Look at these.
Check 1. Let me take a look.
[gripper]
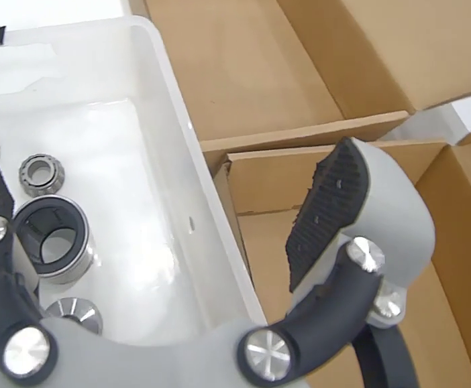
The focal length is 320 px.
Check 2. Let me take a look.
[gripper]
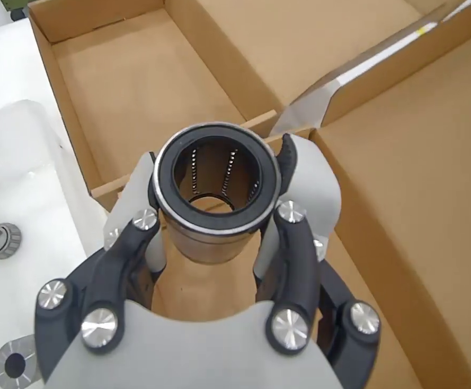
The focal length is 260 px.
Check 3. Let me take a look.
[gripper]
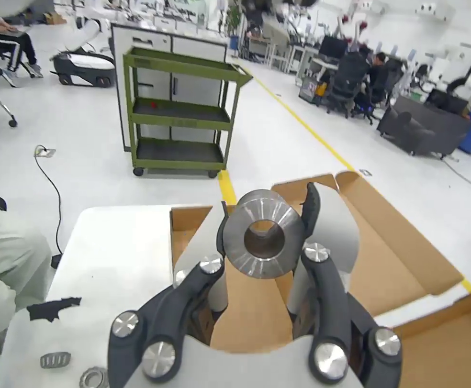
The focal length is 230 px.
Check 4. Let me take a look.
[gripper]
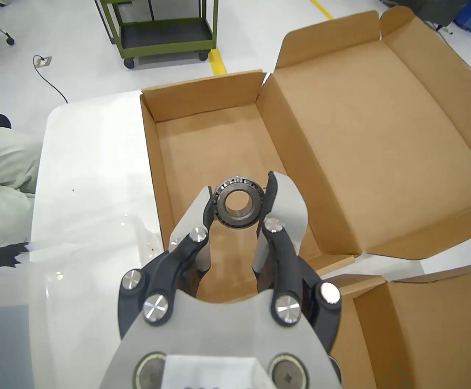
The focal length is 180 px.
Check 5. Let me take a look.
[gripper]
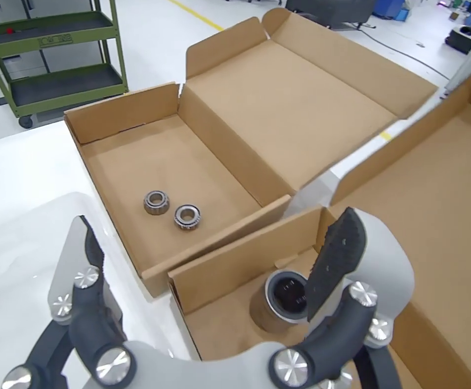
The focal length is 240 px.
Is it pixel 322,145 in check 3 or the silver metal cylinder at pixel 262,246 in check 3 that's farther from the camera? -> Pixel 322,145 in check 3.
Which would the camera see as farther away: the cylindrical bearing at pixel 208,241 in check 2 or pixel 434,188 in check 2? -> Pixel 434,188 in check 2.
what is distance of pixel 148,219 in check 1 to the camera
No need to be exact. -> Around 279 mm.
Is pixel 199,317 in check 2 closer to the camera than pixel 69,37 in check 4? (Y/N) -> Y.
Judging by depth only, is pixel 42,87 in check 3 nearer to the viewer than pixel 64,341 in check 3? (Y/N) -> N.
